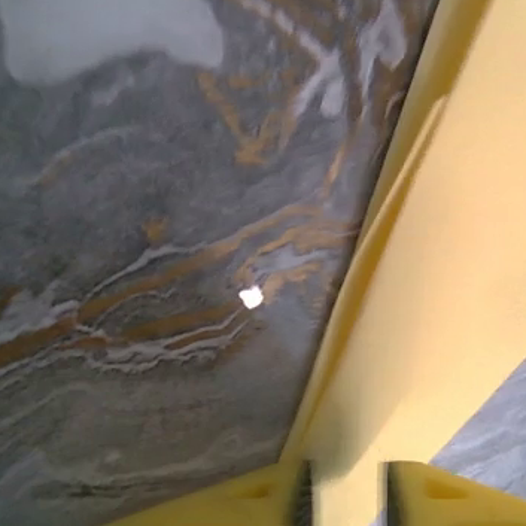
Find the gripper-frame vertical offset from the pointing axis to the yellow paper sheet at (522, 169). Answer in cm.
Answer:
Up 4.3 cm
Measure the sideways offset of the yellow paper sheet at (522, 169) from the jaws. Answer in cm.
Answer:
Right 3.2 cm
